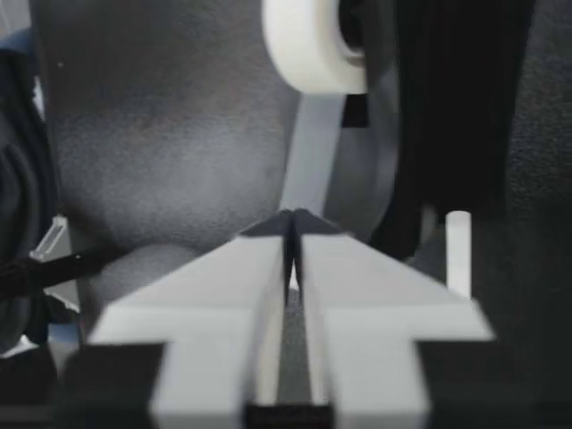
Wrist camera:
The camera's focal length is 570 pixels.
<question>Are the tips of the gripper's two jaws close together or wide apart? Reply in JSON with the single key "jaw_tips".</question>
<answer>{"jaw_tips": "close together"}</answer>
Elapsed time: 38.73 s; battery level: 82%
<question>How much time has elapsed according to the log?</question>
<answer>The elapsed time is 38.73 s.</answer>
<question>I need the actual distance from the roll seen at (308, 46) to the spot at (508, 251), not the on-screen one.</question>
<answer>~10.4 cm.</answer>
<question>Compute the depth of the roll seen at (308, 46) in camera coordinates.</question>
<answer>~16.6 cm.</answer>
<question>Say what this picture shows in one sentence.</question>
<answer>A gripper reaches over a dark grey surface towards a pale strip, with a white roll that looks like tape at the top.</answer>
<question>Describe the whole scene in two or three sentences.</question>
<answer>Blurry grey and black gripper jaws rise from the bottom of the view over a dark, mostly grey and black scene. A white roll sits at the top with a pale strip below it, and a slim white stick-like object stands out on the right. Dark blue, fabric-like material and a thin dark rod are at the left edge.</answer>
